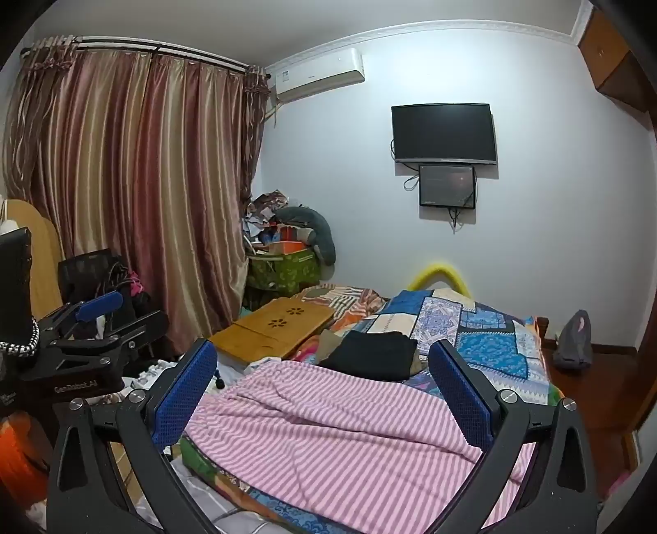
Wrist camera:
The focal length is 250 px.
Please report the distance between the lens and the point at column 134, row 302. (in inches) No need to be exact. Roughly 44 inches from the viewpoint.
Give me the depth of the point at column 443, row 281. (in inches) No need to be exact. The camera is 66 inches from the point at column 443, row 281.
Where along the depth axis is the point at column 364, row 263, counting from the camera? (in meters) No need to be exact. Roughly 2.01 meters.
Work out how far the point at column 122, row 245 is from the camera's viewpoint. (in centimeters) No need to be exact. Roughly 135 centimeters.
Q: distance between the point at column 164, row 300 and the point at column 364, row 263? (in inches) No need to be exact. 60 inches or so.
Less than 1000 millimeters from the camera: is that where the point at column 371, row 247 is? Nope.
